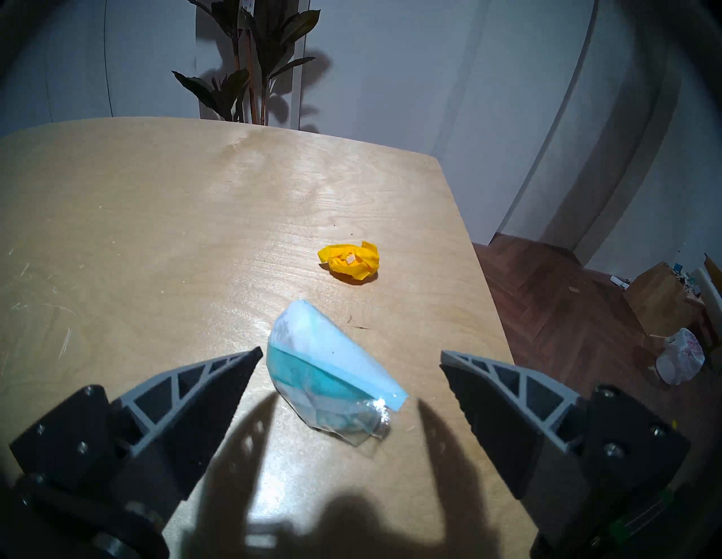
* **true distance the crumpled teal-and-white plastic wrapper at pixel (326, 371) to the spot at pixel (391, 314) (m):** 0.098
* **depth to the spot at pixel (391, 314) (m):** 0.207
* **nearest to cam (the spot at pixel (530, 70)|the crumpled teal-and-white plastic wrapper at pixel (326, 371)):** crumpled teal-and-white plastic wrapper at pixel (326, 371)
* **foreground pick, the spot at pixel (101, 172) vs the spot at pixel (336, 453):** spot at pixel (336, 453)
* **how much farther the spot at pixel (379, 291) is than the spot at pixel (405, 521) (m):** 0.107
